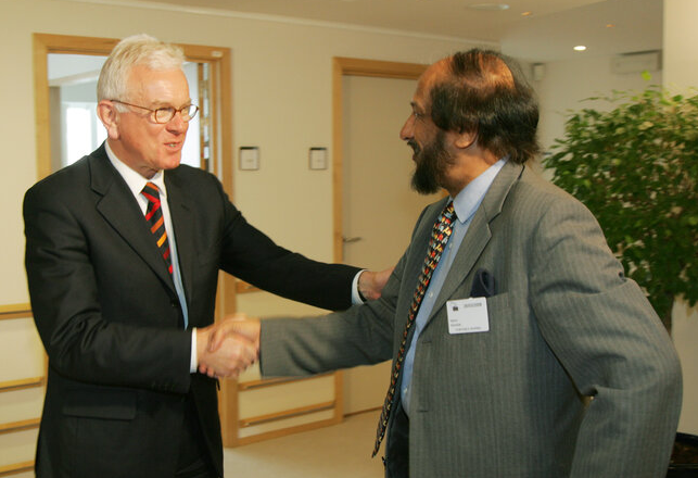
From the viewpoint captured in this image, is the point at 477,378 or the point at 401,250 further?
the point at 401,250

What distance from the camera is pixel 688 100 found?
10.2 feet

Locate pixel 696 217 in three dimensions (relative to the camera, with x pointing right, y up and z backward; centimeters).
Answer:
(126, 8, -285)

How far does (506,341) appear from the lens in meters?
1.49

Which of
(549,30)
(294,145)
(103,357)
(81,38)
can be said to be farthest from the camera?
(549,30)

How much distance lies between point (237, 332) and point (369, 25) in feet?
13.6

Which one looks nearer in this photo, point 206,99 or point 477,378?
point 477,378

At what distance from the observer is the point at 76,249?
190 centimetres

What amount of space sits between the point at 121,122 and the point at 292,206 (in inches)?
134

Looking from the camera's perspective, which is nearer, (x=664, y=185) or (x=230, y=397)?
(x=664, y=185)

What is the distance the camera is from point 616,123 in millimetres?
3038

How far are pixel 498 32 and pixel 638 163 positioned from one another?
3561 mm

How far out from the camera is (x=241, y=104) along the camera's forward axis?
17.0 feet

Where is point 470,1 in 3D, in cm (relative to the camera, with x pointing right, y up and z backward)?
(75, 146, -489)

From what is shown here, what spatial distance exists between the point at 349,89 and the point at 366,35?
0.40 meters

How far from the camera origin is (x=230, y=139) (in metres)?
5.15

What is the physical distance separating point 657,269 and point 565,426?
1565mm

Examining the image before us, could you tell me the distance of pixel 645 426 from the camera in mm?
1328

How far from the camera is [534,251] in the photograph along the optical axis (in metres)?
1.47

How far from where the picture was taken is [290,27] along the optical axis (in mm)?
5371

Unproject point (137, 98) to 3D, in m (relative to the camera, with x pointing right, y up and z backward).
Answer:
(-0.54, 0.36, -2.04)

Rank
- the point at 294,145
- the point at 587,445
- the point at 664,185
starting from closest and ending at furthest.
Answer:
the point at 587,445 < the point at 664,185 < the point at 294,145

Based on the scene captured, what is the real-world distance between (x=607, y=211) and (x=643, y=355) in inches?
66.4
